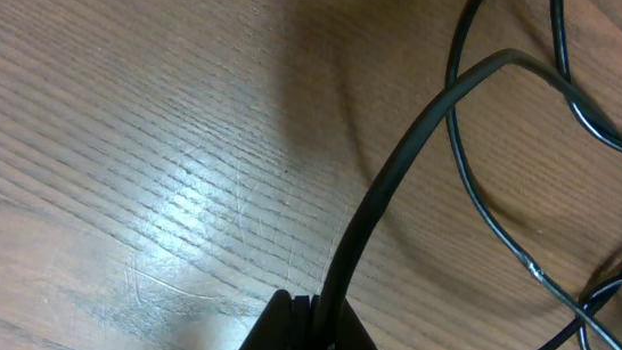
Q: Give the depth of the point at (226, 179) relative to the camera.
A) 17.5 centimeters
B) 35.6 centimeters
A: A)
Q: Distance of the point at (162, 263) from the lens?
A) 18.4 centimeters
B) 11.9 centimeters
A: A)
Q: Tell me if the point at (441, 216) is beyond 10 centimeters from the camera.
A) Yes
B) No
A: A)
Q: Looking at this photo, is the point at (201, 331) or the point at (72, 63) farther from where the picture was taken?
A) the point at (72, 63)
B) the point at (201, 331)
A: B)
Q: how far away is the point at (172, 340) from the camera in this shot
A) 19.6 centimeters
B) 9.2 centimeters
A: A)
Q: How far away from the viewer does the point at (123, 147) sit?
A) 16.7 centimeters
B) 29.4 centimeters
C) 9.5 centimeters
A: A)
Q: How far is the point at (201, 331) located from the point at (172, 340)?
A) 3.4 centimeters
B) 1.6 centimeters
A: B)
